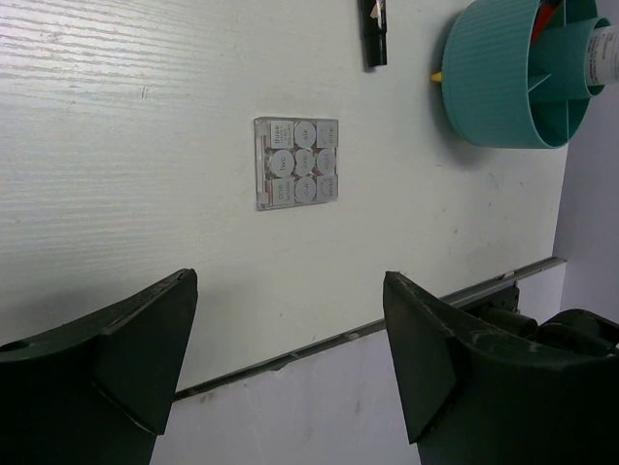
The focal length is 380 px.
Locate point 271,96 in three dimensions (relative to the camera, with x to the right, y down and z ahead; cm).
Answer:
(-2.7, -9.8, 27.5)

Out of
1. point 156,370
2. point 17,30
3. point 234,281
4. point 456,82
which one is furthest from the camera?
point 456,82

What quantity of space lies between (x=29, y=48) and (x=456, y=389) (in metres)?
0.238

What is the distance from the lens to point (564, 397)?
0.050 meters

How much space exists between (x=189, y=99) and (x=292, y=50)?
3.49 inches

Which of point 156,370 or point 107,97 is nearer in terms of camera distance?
point 156,370

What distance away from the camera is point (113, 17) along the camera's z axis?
207 mm

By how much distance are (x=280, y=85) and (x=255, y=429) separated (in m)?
0.274

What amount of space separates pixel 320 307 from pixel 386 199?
0.121 metres

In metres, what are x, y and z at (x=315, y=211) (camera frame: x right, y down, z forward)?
(0.005, -0.017, 0.317)

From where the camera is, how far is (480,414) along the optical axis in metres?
0.068

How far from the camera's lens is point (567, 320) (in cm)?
42.1

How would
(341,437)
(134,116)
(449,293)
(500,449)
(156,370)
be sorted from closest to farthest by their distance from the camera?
(500,449)
(156,370)
(134,116)
(341,437)
(449,293)

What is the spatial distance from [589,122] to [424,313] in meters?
0.701

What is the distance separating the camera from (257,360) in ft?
1.010

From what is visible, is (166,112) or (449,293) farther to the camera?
(449,293)

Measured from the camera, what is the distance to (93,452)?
0.079 m

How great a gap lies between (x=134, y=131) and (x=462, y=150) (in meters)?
0.347

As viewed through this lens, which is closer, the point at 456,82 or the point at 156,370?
the point at 156,370

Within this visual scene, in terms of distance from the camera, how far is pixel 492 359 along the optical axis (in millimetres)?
64

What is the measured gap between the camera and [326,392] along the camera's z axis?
358 millimetres

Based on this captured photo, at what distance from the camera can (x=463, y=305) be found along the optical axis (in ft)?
1.583

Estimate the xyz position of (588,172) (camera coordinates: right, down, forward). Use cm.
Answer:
(45.9, -9.8, 63.1)
